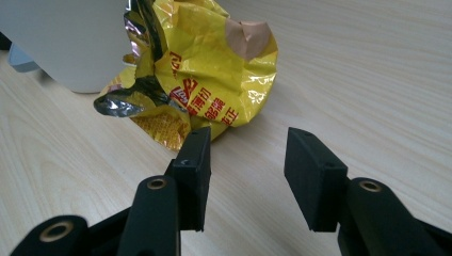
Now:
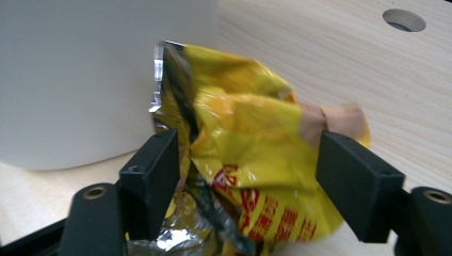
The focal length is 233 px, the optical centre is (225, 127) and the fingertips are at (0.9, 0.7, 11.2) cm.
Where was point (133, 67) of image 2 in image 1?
out of view
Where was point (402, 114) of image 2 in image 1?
[372, 40]
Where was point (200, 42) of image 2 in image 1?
out of view
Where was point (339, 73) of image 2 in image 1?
[319, 15]
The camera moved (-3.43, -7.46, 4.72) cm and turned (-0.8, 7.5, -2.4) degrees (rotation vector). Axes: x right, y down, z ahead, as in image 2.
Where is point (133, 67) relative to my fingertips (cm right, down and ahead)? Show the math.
Match in image 1: out of view, so can't triangulate
Estimated depth ≈ 12.6 cm
Right of the camera = (x - centre x) · depth / focal length = (133 - 225) · 12.6 / 233 = -5.0 cm
Down from the camera = (y - centre y) · depth / focal length = (67 - 127) · 12.6 / 233 = -3.2 cm
Offset = (right, down, depth) - fingertips = (-5.0, -3.2, 12.6) - (0.9, 0.7, 11.2) = (-5.9, -3.9, 1.4) cm
Between the fingers? no
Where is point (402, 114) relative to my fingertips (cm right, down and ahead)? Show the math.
Match in image 1: (372, 40)
Lens distortion: small
Without the rotation = (372, 40) rotated by (0.8, -7.5, 2.4) degrees = (336, 48)
Parallax in x = 336 - 402 = -66 px
Pixels from centre = 336 - 225 = 111 px
Depth = (focal length · move right - pixels from centre · move ahead) / parallax = (233 · (-3.43) - 111 · 4.72) / (-66) = (-799.19 - 523.92) / (-66) = -1323.11 / (-66) = 20.0 cm
Right of the camera ≈ 15.4 cm
Down from the camera ≈ -1.1 cm
Offset = (right, down, depth) - fingertips = (15.4, -1.1, 20.0) - (0.9, 0.7, 11.2) = (14.5, -1.8, 8.8) cm
Between the fingers? no
